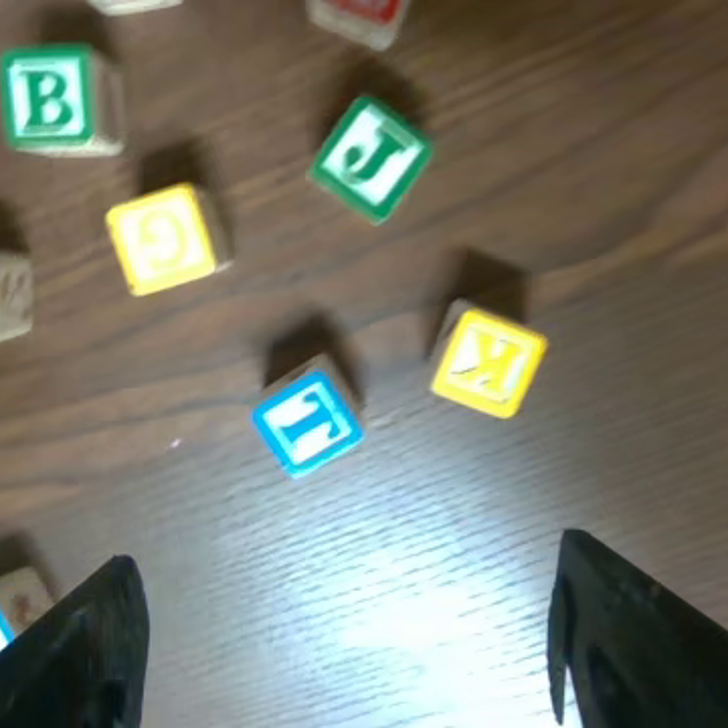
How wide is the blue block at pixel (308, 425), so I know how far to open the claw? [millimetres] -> approx. 30 mm
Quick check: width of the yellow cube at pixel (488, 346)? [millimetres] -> approx. 33 mm
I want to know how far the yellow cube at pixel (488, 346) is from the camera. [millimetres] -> approx. 221 mm
